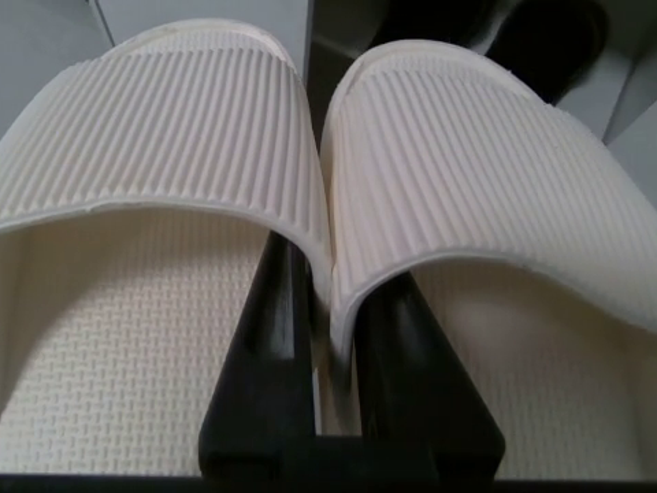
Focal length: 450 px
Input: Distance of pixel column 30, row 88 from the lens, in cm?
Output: It's roughly 90.9cm from the lens.
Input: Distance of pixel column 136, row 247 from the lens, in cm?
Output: It's roughly 18.6cm from the lens.
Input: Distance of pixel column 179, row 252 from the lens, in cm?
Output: It's roughly 17.7cm from the lens.
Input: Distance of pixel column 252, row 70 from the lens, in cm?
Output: It's roughly 16.9cm from the lens.
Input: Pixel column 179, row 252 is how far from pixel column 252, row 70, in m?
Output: Around 0.077m, point to point.
